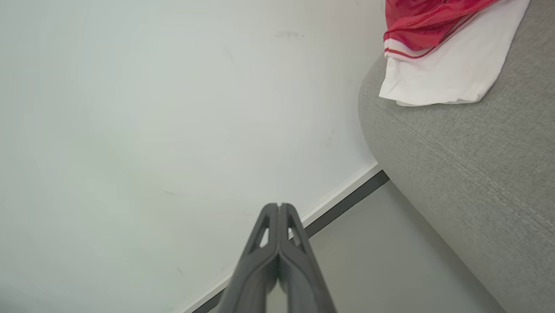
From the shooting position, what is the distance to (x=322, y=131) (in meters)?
0.627

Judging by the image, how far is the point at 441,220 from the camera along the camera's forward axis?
0.276 metres

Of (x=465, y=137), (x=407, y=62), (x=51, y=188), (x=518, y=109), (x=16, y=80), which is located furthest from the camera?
(x=51, y=188)

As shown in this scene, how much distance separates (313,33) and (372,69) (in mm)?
163

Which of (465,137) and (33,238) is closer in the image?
(465,137)

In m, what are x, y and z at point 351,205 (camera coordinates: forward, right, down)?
(0.727, 0.199, 0.132)

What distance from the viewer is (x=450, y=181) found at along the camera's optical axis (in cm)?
24.1

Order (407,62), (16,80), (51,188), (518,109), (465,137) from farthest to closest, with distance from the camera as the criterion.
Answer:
(51,188), (16,80), (407,62), (465,137), (518,109)

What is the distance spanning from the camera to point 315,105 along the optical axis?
59.7 centimetres

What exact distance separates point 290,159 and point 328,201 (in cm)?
16.5

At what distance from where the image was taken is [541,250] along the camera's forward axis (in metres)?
0.160

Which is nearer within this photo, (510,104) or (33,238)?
(510,104)

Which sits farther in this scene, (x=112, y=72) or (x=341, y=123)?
(x=341, y=123)

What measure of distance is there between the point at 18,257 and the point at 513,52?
1.051 meters

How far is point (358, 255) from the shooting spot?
24.14 inches

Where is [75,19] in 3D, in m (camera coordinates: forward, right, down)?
(0.481, -0.340, -0.231)

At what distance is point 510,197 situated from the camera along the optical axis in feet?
0.602

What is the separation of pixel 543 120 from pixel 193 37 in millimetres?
508

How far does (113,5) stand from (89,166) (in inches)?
12.81

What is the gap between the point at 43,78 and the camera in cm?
51.1

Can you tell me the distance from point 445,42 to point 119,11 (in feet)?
1.629

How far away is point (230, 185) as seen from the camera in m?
0.657

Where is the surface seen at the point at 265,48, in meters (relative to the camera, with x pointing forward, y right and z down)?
(0.538, -0.023, -0.200)
